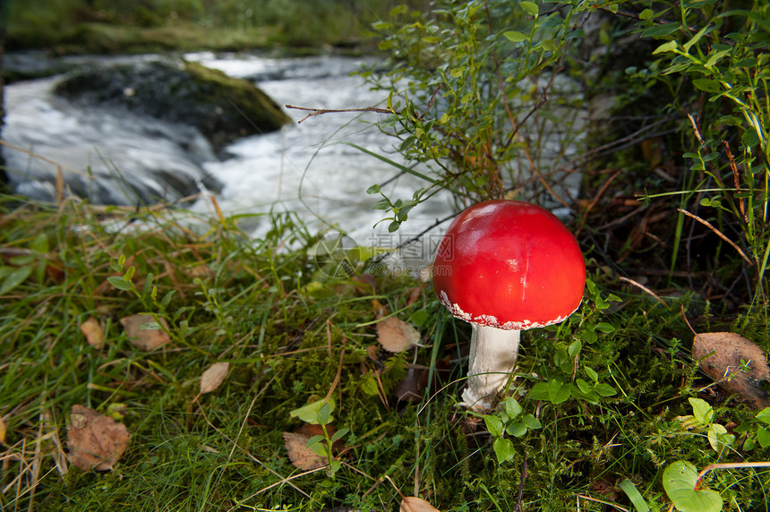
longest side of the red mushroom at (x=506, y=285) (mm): 121
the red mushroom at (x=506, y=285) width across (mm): 86
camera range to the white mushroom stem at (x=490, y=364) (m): 0.317
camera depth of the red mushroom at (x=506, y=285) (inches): 10.9
